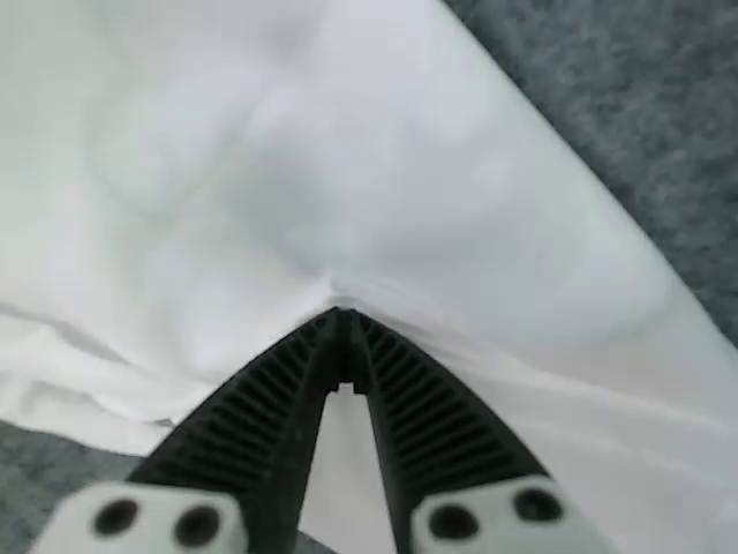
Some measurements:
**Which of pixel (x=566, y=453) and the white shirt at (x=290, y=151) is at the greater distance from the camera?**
Comparing how far pixel (x=566, y=453) and the white shirt at (x=290, y=151) are from the camera, the farther is pixel (x=566, y=453).

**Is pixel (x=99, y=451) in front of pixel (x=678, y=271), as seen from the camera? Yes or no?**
no

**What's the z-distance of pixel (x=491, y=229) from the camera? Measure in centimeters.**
In this image, the depth of pixel (x=491, y=229) is roughly 11.4 cm.

